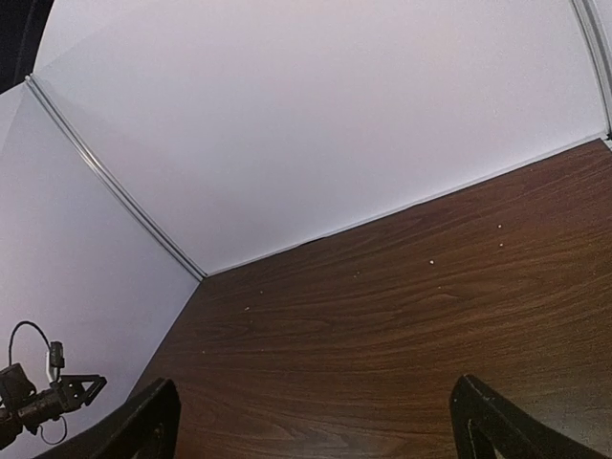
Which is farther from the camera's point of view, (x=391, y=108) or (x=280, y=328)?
(x=280, y=328)

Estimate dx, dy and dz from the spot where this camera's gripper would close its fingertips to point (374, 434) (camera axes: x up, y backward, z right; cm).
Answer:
(-16.8, -20.4, 6.7)

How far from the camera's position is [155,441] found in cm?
7.5

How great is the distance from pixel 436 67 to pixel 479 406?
0.50 m

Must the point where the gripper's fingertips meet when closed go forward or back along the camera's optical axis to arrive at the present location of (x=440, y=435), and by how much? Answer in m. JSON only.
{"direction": "forward", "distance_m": 0.160}

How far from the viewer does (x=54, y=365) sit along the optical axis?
17.92 inches

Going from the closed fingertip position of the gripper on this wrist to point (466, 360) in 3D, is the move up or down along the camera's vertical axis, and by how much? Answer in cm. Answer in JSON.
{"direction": "down", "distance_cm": 8.8}

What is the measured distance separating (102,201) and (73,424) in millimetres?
661

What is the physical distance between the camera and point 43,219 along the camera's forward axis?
69.7 cm

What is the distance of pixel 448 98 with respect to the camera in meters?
0.47

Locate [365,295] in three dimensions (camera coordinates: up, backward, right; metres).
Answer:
(-0.104, -0.488, 0.085)

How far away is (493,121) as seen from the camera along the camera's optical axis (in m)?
0.46

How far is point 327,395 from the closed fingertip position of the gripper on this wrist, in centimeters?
32.9

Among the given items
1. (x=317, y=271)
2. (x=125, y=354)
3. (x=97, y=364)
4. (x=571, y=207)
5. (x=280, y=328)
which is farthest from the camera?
(x=125, y=354)

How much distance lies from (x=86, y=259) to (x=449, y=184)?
37.03 inches

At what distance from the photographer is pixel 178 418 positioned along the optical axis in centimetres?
9.2

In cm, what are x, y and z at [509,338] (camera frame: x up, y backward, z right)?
(-11.7, -28.3, 20.8)

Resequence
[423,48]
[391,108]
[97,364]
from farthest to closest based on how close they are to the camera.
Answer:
1. [97,364]
2. [391,108]
3. [423,48]

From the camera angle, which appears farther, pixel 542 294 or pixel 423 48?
pixel 423 48

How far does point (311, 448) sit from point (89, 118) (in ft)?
3.22

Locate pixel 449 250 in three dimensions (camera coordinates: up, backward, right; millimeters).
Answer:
(-33, -442, 202)

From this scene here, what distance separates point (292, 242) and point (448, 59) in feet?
1.76

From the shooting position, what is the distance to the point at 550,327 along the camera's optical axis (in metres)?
0.26

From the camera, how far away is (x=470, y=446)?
75 mm

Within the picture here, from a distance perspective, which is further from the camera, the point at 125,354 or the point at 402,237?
the point at 125,354

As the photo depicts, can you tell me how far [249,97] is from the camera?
0.59 meters

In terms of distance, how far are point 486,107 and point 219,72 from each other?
49.1cm
